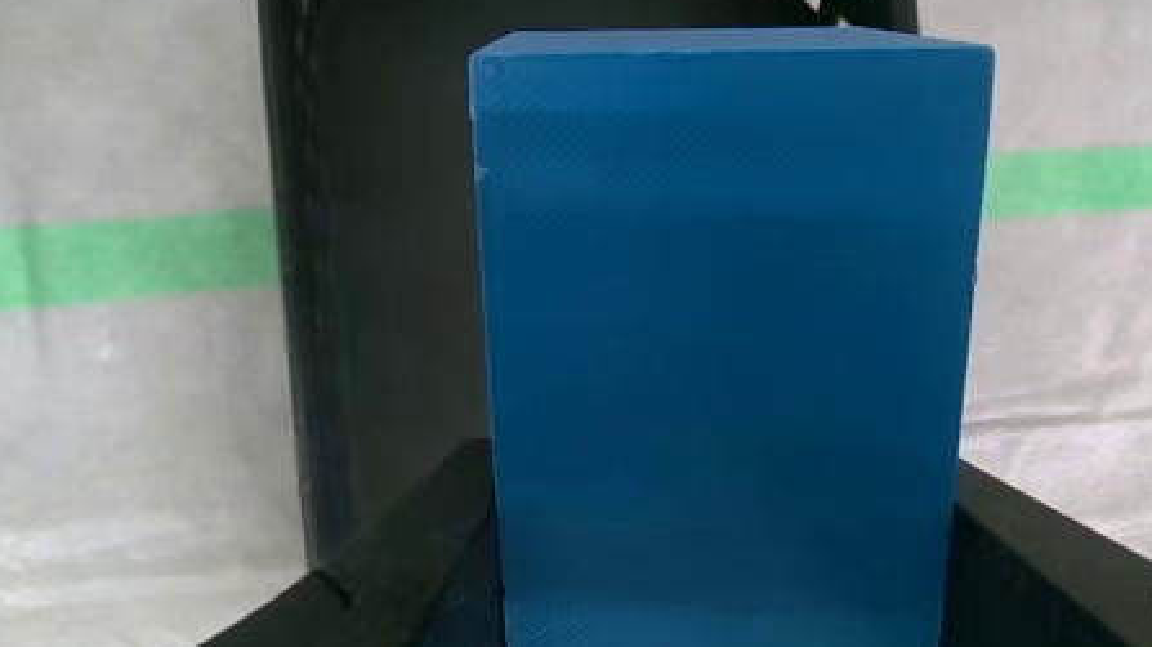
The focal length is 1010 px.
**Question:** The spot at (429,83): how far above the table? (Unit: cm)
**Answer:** It's 0.0 cm up.

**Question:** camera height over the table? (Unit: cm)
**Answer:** The camera is at 25.9 cm.

